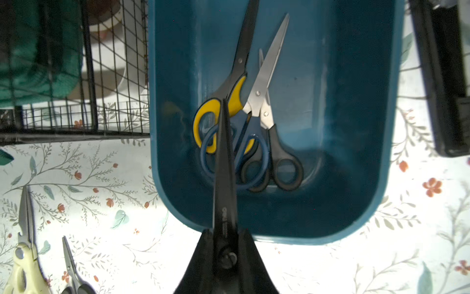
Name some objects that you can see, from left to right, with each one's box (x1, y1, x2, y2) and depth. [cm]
- blue plastic bin: [149, 0, 403, 244]; 15.7 cm
- yellow and black scissors: [193, 0, 259, 154]; 17.2 cm
- blue-handled scissors: [200, 14, 303, 191]; 16.0 cm
- black plastic part: [269, 124, 304, 191]; 16.8 cm

